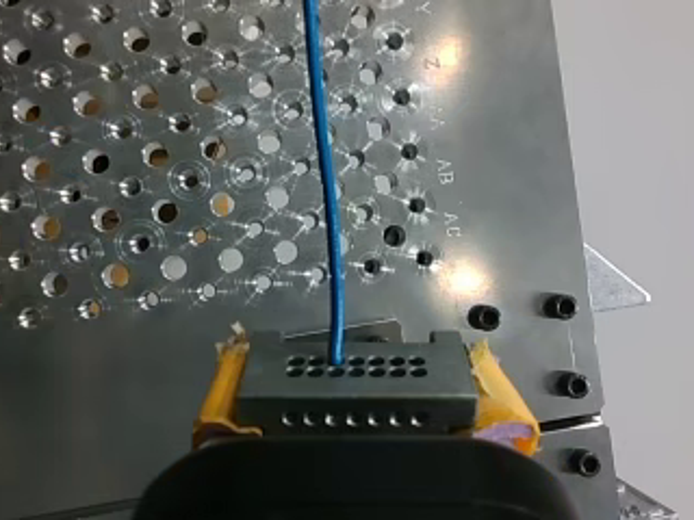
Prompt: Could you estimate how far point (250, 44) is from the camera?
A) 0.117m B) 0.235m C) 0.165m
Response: B)

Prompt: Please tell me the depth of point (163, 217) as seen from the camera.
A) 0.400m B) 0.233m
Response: B)

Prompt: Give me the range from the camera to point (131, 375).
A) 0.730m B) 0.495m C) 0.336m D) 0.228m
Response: D)

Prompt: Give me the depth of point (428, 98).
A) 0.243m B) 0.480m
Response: A)

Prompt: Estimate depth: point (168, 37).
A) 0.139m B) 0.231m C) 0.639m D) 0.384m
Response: B)

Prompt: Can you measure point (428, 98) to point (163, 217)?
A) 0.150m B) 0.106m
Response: B)

